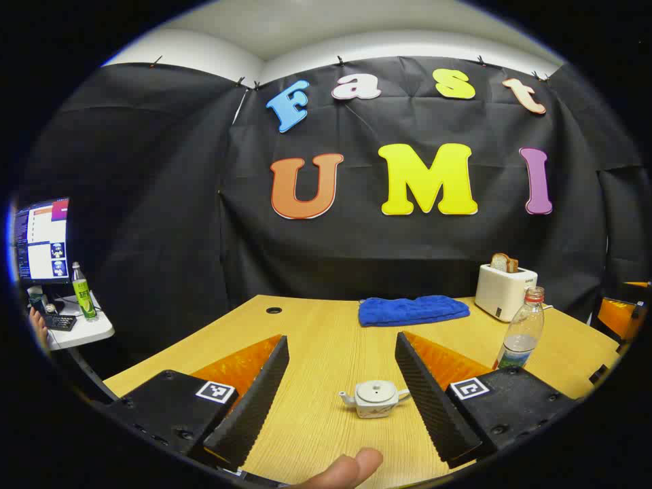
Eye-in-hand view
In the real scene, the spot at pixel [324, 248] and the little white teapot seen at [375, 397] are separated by 0.630 m, point to point.
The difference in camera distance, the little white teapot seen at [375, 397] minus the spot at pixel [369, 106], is -0.541 m.
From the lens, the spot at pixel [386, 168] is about 0.739 m away.
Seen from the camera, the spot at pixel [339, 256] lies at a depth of 0.783 m.
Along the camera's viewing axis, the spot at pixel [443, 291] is 0.687 m out.
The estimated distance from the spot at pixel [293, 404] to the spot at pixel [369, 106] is 1.108 m.
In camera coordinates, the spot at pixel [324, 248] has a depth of 0.799 m.
